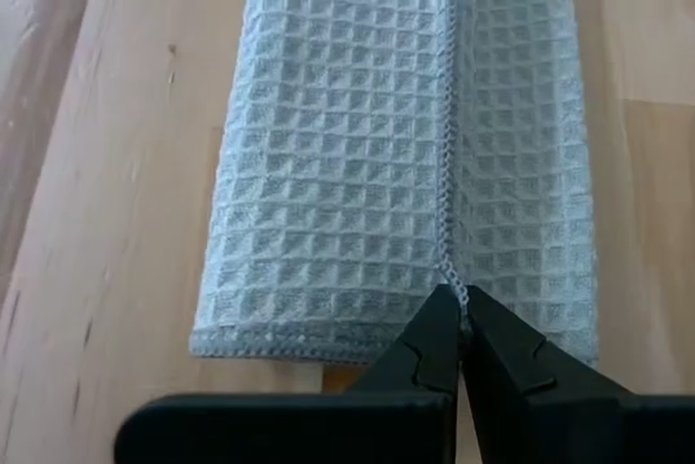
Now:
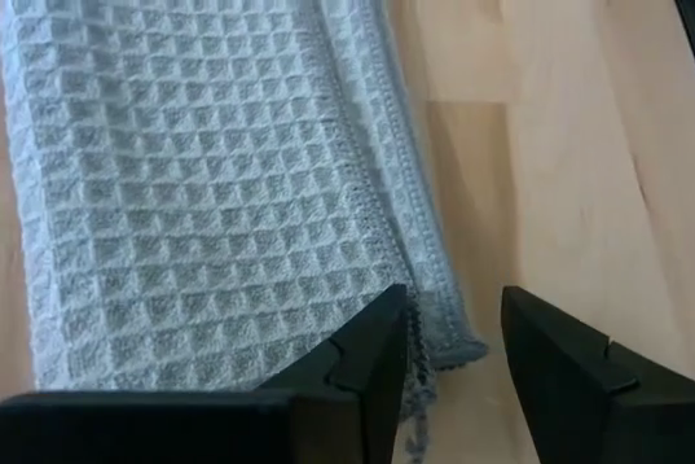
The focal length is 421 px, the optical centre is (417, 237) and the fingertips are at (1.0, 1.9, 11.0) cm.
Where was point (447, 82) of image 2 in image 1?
[645, 82]
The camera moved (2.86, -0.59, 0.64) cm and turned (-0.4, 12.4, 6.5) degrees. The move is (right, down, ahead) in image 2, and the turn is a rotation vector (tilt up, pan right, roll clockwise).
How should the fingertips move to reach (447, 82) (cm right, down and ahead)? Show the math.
Match in image 1: (645, 82)
Lens distortion: small
Without the rotation = (645, 82) rotated by (0.4, -12.4, -6.5) degrees = (522, 73)
Disparity in x = 522 - 447 = 75 px
Pixels from centre = 522 - 417 = 105 px
Depth = (focal length * move right - pixels from centre * move ahead) / disparity = (421 * 2.86 - 105 * 0.64) / 75 = (1204.06 - 67.2) / 75 = 1136.86 / 75 = 15.2 cm
Right of the camera = (x - centre x) * depth / focal length = (447 - 417) * 15.2 / 421 = 1.1 cm
Down from the camera = (y - centre y) * depth / focal length = (82 - 237) * 15.2 / 421 = -5.6 cm
Offset = (right, down, depth) - fingertips = (1.1, -5.6, 15.2) - (1.0, 1.9, 11.0) = (0.1, -7.5, 4.2) cm
Would the fingertips close on that exact spot? no
